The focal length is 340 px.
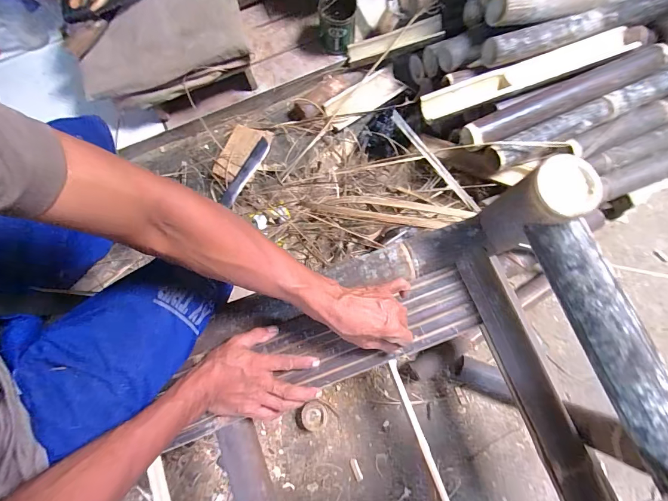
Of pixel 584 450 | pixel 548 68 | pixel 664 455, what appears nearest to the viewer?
pixel 664 455

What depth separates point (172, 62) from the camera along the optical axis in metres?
0.755

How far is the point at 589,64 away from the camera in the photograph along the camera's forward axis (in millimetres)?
724

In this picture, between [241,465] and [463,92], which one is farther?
[463,92]

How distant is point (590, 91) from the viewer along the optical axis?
72.4 cm

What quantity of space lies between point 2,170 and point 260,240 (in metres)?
0.226

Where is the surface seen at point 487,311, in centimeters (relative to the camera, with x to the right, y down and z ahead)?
(24.3, 9.6, 53.3)

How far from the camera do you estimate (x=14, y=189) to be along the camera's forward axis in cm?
23.5

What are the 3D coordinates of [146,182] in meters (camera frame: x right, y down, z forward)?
(-0.179, -0.065, 0.321)

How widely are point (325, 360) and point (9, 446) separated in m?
0.365

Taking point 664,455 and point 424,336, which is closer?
point 664,455

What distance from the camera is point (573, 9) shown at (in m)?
0.718

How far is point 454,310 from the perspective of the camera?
1.758 ft

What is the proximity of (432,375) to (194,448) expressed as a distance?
0.588 metres

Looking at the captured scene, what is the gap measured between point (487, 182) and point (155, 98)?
82.7 centimetres

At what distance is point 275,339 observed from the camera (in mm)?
512

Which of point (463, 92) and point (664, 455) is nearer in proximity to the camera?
point (664, 455)

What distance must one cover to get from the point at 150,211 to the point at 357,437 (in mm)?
709

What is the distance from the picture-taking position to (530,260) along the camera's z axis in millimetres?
809

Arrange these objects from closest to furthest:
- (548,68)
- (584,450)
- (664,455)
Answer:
(664,455) < (584,450) < (548,68)

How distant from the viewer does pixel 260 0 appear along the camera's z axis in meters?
0.945

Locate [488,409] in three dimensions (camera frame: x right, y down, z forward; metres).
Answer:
(0.365, 0.376, 0.797)

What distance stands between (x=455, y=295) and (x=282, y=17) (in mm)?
909
